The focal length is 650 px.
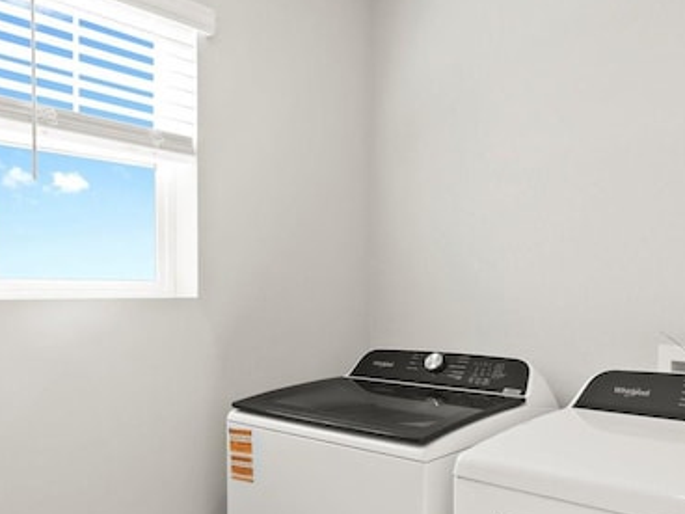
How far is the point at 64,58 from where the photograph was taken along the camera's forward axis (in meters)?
1.71

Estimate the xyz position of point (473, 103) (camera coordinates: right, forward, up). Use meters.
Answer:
(0.43, 2.17, 0.50)

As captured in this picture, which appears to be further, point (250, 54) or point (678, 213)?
point (250, 54)

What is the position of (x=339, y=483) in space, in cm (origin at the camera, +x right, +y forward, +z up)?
(-1, 149, -53)

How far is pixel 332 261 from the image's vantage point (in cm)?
230

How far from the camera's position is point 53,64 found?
5.50 feet

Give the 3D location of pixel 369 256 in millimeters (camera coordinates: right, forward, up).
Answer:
(102, 2452, 0)

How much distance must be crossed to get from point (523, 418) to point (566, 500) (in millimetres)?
594

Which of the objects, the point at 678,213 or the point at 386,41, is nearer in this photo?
the point at 678,213

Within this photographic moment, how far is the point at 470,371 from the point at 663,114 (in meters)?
0.88

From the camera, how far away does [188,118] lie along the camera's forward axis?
1.92 metres

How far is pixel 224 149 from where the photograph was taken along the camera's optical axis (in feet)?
6.50

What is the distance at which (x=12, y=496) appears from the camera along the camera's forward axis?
1.49 metres

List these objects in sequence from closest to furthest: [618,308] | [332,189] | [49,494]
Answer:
1. [49,494]
2. [618,308]
3. [332,189]

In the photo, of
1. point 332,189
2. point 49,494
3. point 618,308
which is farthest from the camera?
point 332,189

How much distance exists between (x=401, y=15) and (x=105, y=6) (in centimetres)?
109

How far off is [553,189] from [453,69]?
563mm

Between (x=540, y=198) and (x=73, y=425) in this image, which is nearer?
(x=73, y=425)

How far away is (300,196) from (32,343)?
985 mm

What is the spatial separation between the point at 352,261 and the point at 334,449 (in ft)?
3.25

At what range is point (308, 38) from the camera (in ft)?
7.40

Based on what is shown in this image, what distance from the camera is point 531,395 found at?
175cm

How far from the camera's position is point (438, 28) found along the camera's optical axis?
2284 millimetres
